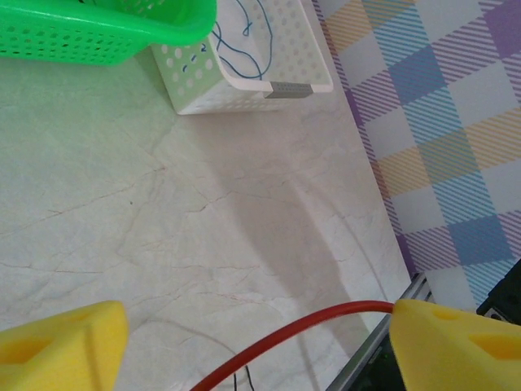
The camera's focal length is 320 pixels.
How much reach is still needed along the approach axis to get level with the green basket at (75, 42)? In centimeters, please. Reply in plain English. The axial distance from the jaws to the green basket at (75, 42) is 16.5 cm.
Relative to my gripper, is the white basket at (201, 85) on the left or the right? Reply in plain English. In the photo, the white basket at (201, 85) is found to the left of the gripper.
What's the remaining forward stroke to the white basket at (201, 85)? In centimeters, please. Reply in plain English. The axial distance from the jaws to the white basket at (201, 85) is 22.9 cm.
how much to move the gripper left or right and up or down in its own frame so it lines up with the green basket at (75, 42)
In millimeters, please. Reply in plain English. To center the green basket at (75, 42) on the tool axis, the gripper moves 120 mm to the left and 72 mm up.
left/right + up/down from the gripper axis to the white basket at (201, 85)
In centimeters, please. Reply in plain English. Aligning the claw with the white basket at (201, 85) in the end effector's frame takes 4.8 cm to the left and 3.7 cm up.
